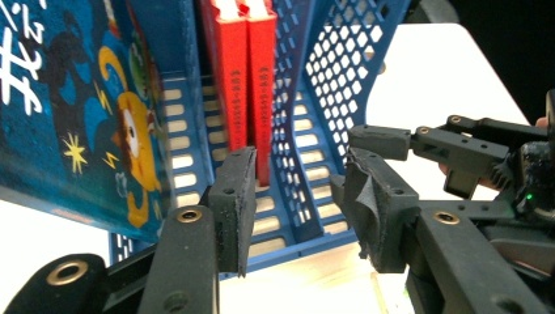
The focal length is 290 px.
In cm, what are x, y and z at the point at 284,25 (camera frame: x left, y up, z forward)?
(-0.6, 11.5, 24.8)

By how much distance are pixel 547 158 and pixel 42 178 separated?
0.22 meters

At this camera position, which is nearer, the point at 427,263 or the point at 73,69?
the point at 427,263

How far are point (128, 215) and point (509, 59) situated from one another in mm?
1539

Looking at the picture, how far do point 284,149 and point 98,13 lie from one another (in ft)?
0.64

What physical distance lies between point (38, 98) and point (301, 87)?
33.9 cm

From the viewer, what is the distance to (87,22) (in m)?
0.17

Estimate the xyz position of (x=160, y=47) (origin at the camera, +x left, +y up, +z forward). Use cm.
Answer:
(13.6, 12.7, 32.8)

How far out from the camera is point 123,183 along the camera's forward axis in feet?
0.57

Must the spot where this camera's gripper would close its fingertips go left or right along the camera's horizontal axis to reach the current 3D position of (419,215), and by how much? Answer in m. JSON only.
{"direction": "right", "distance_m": 0.026}

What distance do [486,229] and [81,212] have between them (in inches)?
7.10

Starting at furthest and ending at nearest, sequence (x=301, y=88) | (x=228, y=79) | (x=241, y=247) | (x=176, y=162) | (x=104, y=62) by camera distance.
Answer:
(x=301, y=88) > (x=176, y=162) > (x=104, y=62) > (x=228, y=79) > (x=241, y=247)

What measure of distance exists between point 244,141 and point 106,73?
0.320ft

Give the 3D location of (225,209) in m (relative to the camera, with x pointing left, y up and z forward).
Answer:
(0.014, -0.014, 0.077)

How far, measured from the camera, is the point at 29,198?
0.315 feet

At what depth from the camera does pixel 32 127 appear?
0.10 meters

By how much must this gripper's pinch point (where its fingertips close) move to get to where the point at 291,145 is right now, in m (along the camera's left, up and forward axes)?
(-0.004, 0.019, 0.169)

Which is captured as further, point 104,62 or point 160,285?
point 104,62

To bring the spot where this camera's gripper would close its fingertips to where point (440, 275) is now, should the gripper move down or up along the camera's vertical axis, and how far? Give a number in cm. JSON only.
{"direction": "down", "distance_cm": 1.7}

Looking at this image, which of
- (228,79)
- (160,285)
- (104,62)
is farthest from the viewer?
(104,62)

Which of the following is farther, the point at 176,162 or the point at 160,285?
the point at 176,162

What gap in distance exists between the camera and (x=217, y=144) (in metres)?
0.35

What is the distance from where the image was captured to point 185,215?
0.07 m

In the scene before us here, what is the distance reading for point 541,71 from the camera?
3.542 ft

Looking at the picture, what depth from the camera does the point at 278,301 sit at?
0.29m

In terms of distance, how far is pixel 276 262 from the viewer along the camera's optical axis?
308mm

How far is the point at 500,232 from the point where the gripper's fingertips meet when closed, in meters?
0.09
